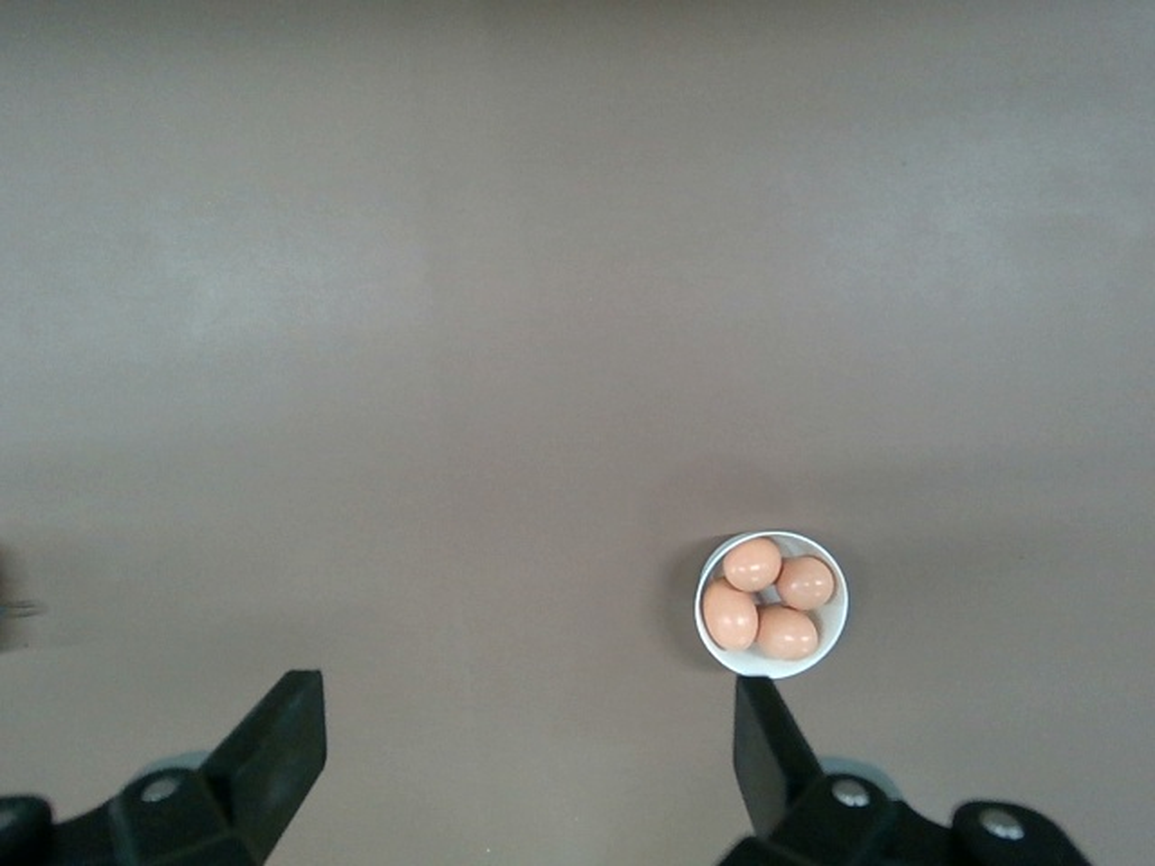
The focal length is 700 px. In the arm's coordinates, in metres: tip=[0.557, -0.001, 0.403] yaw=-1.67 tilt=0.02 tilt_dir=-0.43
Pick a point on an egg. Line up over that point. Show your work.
Egg: at (728, 608)
Spot straight below the gripper: (561, 461)
Offset right in the picture ~ 0.127 m
Offset up in the picture ~ -0.110 m
Picture right, in the arm's axes = (cos(yaw), sin(yaw)) = (cos(-1.67), sin(-1.67)) = (-0.099, -0.995)
Picture up, in the arm's axes = (-sin(yaw), cos(yaw)) = (0.995, -0.099)
Move = offset right * picture right + offset up * picture up = 0.127 * (-0.099, -0.995) + (-0.110) * (0.995, -0.099) = (-0.122, -0.115) m
New position = tip + move = (0.557, -0.001) + (-0.122, -0.115) = (0.435, -0.116) m
Length of the move = sqrt((-0.122)**2 + (-0.115)**2) = 0.168 m
Lined up to begin with (within 0.02 m)? 0.168 >= 0.02, so no
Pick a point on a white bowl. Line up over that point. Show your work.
White bowl: at (751, 663)
Spot straight below the gripper: (561, 461)
Offset right in the picture ~ 0.146 m
Offset up in the picture ~ -0.156 m
Picture right, in the arm's axes = (cos(yaw), sin(yaw)) = (cos(-1.67), sin(-1.67)) = (-0.099, -0.995)
Picture up, in the arm's axes = (-sin(yaw), cos(yaw)) = (0.995, -0.099)
Move = offset right * picture right + offset up * picture up = 0.146 * (-0.099, -0.995) + (-0.156) * (0.995, -0.099) = (-0.170, -0.130) m
New position = tip + move = (0.557, -0.001) + (-0.170, -0.130) = (0.387, -0.131) m
Length of the move = sqrt((-0.170)**2 + (-0.130)**2) = 0.214 m
Lined up to begin with (within 0.02 m)? 0.214 >= 0.02, so no
